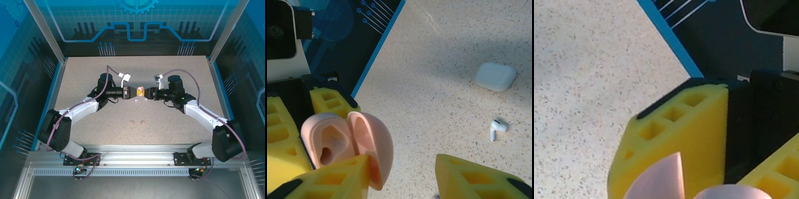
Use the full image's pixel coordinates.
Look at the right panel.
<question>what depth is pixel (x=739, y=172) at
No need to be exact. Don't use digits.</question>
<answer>Seventeen centimetres.</answer>
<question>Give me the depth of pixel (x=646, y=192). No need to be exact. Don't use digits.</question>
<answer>Ten centimetres.</answer>
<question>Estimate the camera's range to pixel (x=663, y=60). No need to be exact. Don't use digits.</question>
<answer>Sixty-two centimetres.</answer>
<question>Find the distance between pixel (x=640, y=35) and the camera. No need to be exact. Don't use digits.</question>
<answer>Sixty centimetres.</answer>
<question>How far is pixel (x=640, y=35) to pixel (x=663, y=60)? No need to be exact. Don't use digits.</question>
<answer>Five centimetres.</answer>
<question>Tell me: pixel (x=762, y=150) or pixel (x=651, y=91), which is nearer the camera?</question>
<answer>Pixel (x=762, y=150).</answer>
